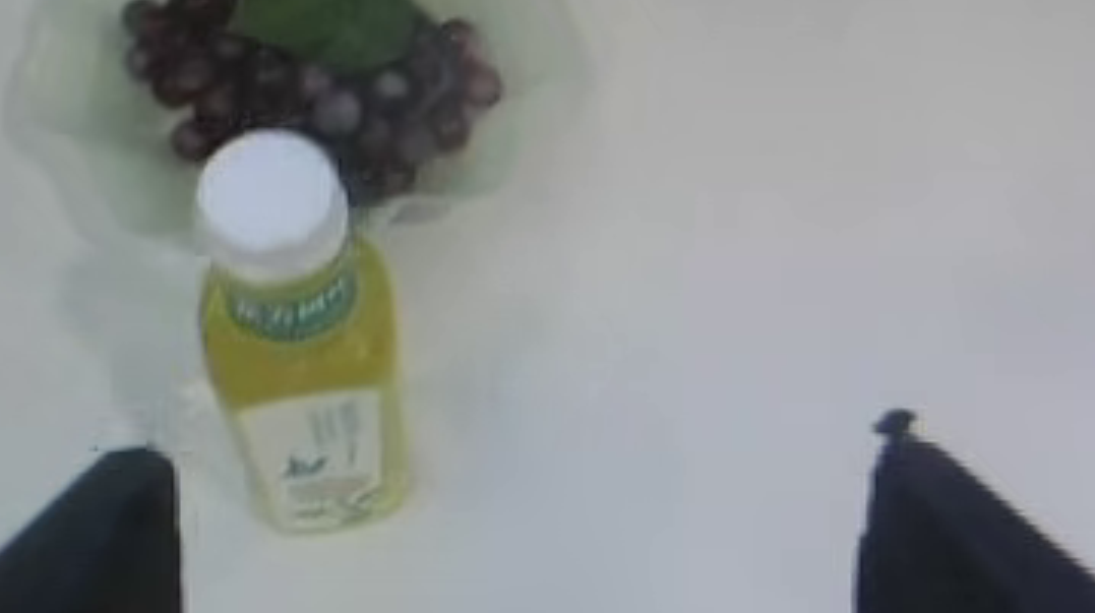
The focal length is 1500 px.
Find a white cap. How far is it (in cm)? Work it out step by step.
Pixel: (276, 224)
Opposite edges: (196, 208), (346, 208)
Size in the image = 346 - 196 = 150 px
Physical size ~ 4.0 cm
Distance = focal length * physical size / size in the image = 1500 * 4.0 / 150 = 40.0 cm
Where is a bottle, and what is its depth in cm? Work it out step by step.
Pixel: (300, 346)
Opposite edges: (202, 338), (394, 324)
Size in the image = sqrt((394 - 202)**2 + (338 - 324)**2) = 193 px
Physical size ~ 5.9 cm
Distance = focal length * physical size / size in the image = 1500 * 5.9 / 193 = 45.9 cm
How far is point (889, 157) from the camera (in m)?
0.662
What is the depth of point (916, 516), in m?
0.104
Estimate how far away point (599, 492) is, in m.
0.576
